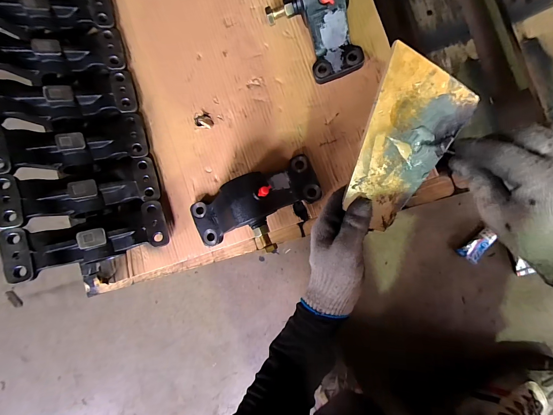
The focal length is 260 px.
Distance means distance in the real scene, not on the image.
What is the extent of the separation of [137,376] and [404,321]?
0.649m

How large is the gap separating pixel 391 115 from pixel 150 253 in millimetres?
468

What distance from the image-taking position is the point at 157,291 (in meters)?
0.637

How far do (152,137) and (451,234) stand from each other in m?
0.610

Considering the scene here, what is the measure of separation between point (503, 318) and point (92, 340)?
94.8 centimetres

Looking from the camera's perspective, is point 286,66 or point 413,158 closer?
point 413,158

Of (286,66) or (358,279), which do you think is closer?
(358,279)

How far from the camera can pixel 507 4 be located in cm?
40.5

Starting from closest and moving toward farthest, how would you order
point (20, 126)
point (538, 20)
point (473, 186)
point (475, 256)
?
point (473, 186) < point (538, 20) < point (20, 126) < point (475, 256)

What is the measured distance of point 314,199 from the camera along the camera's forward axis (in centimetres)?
43.2

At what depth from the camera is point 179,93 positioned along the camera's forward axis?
0.483m

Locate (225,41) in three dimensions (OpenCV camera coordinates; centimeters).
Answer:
(-9.1, -29.9, 47.3)

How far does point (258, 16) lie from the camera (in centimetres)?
46.3

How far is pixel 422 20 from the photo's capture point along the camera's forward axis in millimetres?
420

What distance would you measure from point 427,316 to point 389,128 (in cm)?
43.6

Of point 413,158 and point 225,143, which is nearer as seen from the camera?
point 413,158

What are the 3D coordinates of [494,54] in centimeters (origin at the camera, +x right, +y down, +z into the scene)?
(41.7, -29.4, 50.3)

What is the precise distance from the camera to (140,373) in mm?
652

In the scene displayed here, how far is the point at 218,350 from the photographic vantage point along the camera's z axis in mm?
604

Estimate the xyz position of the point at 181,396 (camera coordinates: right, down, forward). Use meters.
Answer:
(-0.222, 0.440, 0.614)

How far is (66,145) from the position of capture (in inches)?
17.24

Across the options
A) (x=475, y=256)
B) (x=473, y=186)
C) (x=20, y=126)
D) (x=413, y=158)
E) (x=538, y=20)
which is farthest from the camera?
(x=475, y=256)

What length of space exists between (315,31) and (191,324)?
2.134 ft
